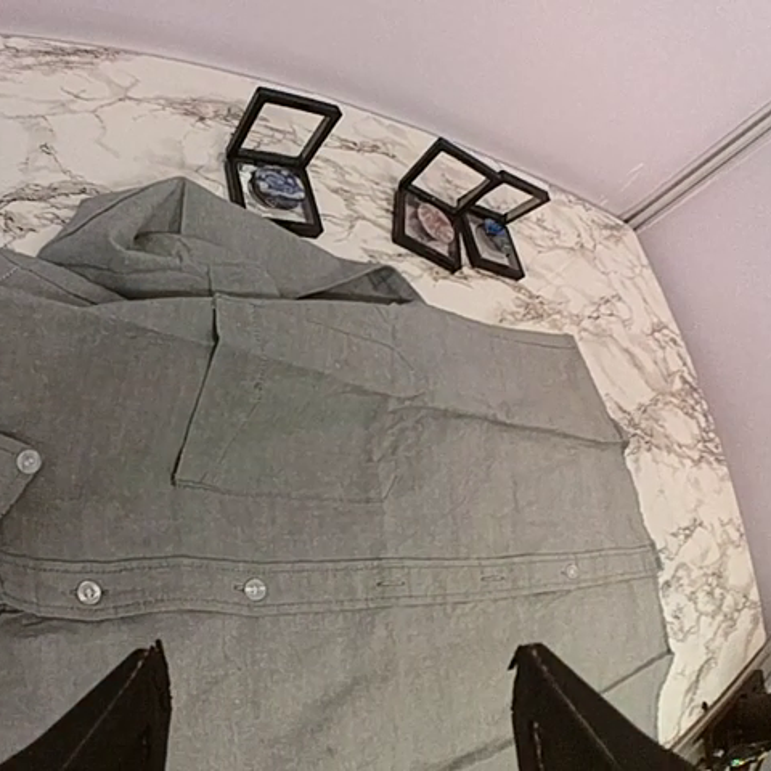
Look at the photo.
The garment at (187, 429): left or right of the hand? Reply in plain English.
With the gripper as reference, the garment at (187, 429) sits to the left.
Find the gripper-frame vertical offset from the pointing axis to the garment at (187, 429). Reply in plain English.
The up/down offset of the garment at (187, 429) from the tool axis, in the tool frame, is 0.046 m down.
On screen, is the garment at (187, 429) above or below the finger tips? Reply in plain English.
The garment at (187, 429) appears above the finger tips in the frame.
